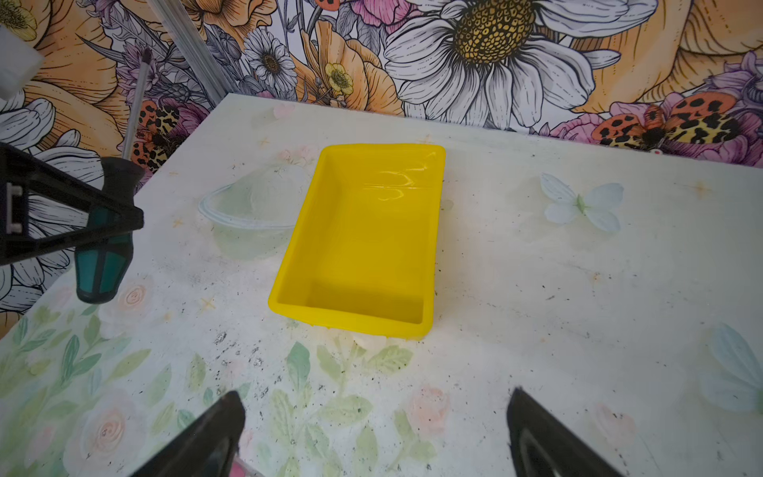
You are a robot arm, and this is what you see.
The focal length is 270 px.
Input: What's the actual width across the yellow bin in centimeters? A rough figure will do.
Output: Approx. 17 cm.
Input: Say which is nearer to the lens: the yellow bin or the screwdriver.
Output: The screwdriver.
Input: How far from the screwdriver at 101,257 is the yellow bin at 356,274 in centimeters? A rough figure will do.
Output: Approx. 24 cm.
